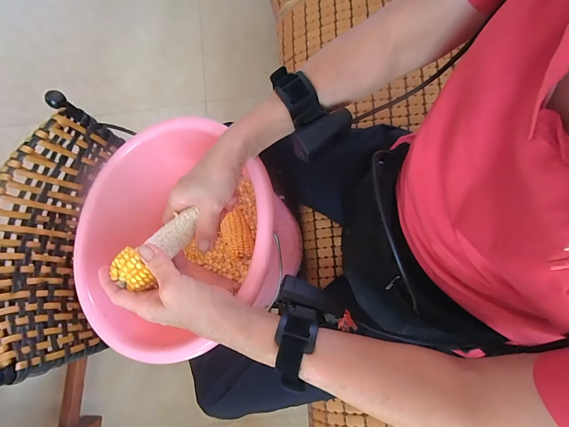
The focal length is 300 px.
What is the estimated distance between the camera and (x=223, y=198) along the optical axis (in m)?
0.313

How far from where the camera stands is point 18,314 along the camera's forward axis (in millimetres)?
369

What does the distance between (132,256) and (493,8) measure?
390mm

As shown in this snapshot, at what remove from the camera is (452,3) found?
25.7 cm

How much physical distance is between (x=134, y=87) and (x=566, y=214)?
137.9 cm

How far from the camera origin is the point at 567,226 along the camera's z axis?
6.08 inches

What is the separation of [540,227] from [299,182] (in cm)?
40.4

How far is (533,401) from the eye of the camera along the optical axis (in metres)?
0.195

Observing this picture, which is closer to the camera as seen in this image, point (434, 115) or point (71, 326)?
point (434, 115)

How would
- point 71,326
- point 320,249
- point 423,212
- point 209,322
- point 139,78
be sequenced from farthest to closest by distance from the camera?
point 139,78 > point 320,249 > point 71,326 > point 423,212 > point 209,322

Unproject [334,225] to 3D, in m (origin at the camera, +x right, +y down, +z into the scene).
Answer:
(0.094, 0.022, 0.561)

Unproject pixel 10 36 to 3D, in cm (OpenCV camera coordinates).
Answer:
(-108.4, -70.1, 118.6)

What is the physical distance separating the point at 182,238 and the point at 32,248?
0.797ft

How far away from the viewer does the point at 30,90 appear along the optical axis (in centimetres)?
126.1

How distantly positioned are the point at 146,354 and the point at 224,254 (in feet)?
0.715

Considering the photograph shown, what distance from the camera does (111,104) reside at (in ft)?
3.822

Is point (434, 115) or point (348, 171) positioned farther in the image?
point (348, 171)

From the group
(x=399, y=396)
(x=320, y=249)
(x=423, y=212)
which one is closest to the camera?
(x=399, y=396)

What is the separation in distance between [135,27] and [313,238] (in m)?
1.345

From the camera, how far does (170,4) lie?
4.428ft

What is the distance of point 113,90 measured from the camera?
115.2cm

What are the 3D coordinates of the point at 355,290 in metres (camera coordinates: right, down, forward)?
(0.090, 0.098, 0.383)
